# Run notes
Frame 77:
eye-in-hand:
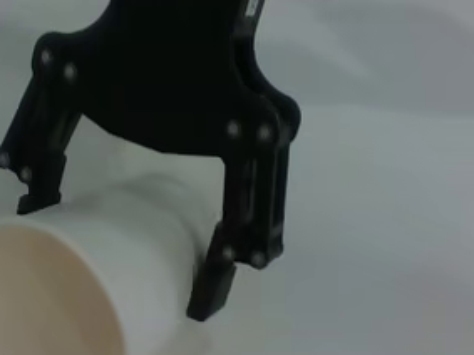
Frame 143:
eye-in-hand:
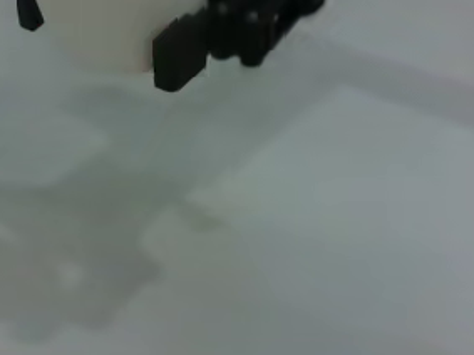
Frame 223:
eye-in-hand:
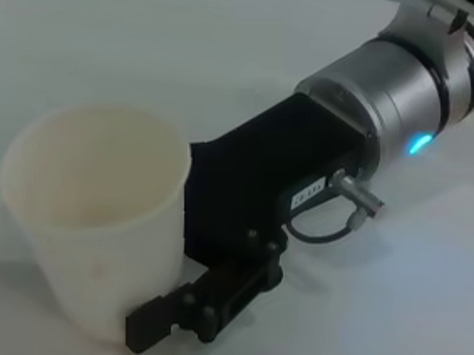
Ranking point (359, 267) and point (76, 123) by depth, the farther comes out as point (359, 267).
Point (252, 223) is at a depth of 42.7 centimetres.
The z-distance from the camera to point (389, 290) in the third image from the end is 42.3 centimetres.
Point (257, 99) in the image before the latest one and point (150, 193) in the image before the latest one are 13.5 centimetres apart.
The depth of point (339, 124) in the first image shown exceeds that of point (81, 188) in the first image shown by 8.6 centimetres.
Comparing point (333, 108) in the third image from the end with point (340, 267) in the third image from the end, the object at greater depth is point (333, 108) in the third image from the end.
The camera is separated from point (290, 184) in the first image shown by 46.8 centimetres.
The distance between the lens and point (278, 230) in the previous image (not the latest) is 49.5 centimetres.
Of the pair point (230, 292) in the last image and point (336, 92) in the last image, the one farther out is point (336, 92) in the last image.
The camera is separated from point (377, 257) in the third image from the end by 43.9 centimetres.
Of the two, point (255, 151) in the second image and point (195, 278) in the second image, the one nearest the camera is point (195, 278) in the second image.
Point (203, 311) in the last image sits 40.6 centimetres from the camera.
